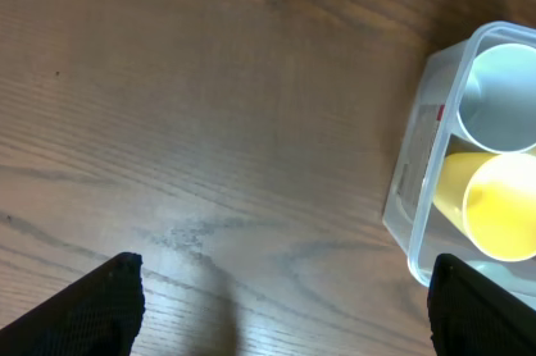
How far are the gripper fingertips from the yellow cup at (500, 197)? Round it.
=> 11 inches
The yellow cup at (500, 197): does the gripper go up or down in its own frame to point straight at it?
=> down
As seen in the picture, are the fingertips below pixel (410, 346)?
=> no
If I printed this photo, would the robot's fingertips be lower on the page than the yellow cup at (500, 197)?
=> yes
